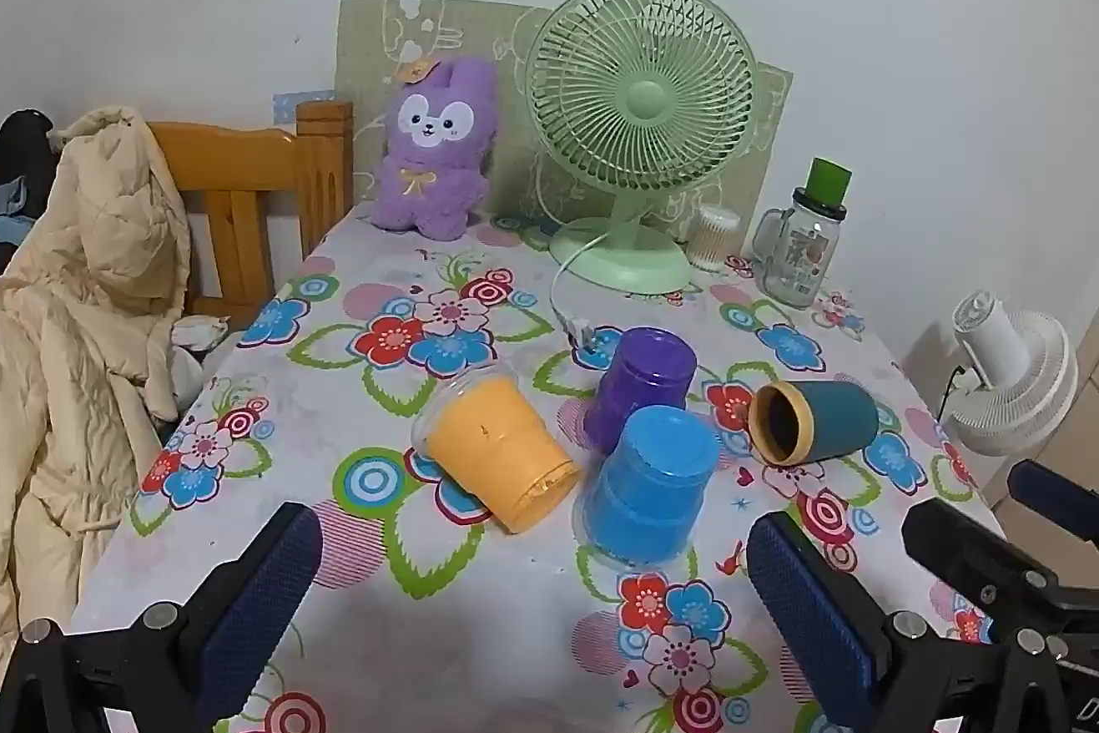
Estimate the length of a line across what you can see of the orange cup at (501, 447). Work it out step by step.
True span ≈ 6.2 cm
Edge pixels: (454, 482), (542, 418)
Apparent span = √((542 - 454)² + (482 - 418)²) = 109 px
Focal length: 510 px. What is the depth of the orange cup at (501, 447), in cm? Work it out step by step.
Distance from the camera = focal length · true span / apparent span = 510 · 6.2 / 109 = 29.0 cm
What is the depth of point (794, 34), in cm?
51.2
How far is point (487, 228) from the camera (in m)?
0.64
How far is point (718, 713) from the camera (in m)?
0.21
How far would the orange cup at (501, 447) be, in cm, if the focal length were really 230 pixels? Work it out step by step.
Distance from the camera = focal length · true span / apparent span = 230 · 6.2 / 109 = 13.1 cm
